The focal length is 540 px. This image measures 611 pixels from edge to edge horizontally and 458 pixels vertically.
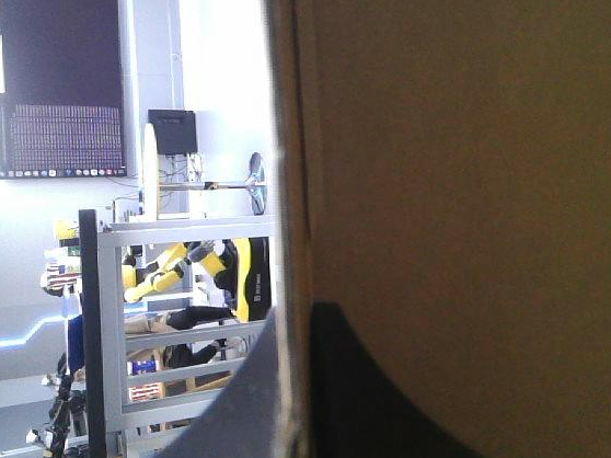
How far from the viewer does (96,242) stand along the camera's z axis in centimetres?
147.5

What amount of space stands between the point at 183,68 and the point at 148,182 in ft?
6.788

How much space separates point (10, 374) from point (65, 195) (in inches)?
56.37

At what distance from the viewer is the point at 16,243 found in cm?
433.4

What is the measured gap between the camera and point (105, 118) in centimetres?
459.6

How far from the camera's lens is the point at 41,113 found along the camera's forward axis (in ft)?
14.645

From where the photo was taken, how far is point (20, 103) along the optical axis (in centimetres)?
442.3

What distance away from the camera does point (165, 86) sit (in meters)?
4.745

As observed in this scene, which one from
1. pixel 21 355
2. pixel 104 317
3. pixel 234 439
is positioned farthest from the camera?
pixel 21 355

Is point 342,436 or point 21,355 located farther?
point 21,355

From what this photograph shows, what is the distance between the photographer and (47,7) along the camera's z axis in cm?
454.5

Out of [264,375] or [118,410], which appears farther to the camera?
[118,410]

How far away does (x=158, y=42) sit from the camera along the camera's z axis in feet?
15.596

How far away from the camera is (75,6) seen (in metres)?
4.609

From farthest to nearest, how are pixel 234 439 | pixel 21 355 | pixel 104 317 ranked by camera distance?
pixel 21 355
pixel 104 317
pixel 234 439

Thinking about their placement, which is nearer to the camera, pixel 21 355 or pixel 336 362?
pixel 336 362

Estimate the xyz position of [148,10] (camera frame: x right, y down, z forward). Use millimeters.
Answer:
(-1398, -1949, 4751)

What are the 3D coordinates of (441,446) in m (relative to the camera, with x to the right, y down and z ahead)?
(0.017, 0.027, 0.069)

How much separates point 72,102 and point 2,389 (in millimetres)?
2332

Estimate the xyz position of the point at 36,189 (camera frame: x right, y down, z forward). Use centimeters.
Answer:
(-218.1, -32.7, 440.2)

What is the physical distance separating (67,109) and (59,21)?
2.536 ft

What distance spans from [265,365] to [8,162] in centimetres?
493.7

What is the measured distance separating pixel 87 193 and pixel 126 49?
1.307 meters
